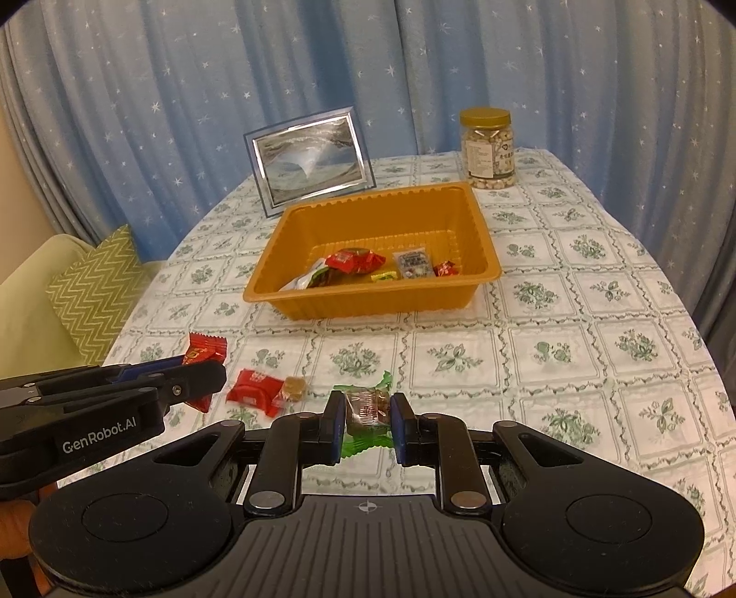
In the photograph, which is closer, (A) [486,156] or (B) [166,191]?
(A) [486,156]

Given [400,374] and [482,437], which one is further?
[400,374]

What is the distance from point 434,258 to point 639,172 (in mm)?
744

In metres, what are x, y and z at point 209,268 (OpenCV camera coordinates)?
(-0.271, -0.085, 0.540)

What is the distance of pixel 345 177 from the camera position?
1.986 feet

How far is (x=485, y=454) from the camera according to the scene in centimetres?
8.4

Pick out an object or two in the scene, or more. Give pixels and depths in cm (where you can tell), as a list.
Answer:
- clear-and-green wrapper (367, 407)
- small caramel-coloured candy (295, 388): 31.8 cm
- red packet (254, 387): 31.0 cm

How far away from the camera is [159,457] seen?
0.066 meters

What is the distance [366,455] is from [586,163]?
95.8cm

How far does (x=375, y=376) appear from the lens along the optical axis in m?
0.326

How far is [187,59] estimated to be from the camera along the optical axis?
0.628 metres

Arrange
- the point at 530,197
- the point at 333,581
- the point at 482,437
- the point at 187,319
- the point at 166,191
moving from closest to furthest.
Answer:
the point at 333,581 → the point at 482,437 → the point at 187,319 → the point at 530,197 → the point at 166,191

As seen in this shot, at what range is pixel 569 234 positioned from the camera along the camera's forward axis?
412mm

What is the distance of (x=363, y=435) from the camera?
0.125 meters

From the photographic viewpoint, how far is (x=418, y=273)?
0.389 m

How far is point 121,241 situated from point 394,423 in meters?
1.117

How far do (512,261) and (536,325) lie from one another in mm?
112

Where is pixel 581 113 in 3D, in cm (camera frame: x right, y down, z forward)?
(56.5, -54.1, 65.8)
